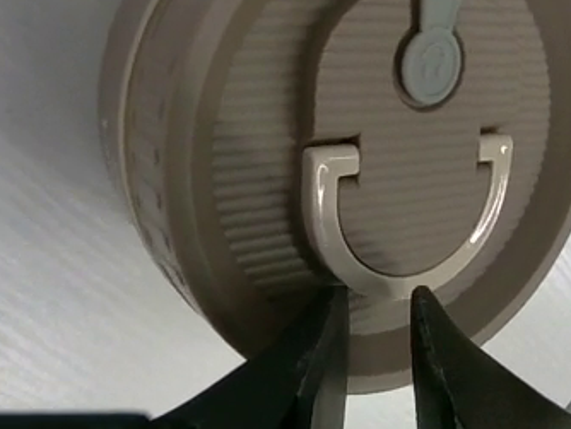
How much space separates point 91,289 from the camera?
0.618 ft

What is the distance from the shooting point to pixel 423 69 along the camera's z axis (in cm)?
13.4

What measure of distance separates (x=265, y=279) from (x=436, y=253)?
0.04 metres

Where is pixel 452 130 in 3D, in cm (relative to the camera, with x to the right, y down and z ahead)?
(3.7, -1.8, 14.3)

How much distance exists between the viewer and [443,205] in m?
0.15

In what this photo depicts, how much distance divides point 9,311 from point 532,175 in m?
0.14

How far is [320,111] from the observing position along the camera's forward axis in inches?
5.06

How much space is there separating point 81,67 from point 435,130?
3.45 inches

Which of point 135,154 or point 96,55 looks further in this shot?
point 96,55

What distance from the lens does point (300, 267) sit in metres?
0.14

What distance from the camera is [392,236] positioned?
0.478 ft

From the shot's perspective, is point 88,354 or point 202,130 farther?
point 88,354

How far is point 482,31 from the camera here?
0.14 metres

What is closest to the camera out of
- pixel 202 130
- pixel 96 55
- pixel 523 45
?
pixel 202 130

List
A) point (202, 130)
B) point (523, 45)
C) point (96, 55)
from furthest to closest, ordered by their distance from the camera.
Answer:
point (96, 55) → point (523, 45) → point (202, 130)

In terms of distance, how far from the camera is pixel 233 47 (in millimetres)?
121

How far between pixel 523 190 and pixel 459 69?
0.04 metres

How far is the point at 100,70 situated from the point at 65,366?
8.3 cm

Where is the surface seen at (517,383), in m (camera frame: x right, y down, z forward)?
(0.031, 0.023, 0.088)

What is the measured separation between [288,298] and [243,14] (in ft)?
0.19

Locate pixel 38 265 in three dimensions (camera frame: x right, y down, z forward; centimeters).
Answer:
(-6.3, 1.3, 18.1)

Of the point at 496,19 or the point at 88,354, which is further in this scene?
the point at 88,354

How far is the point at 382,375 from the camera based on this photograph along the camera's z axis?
15.4 cm
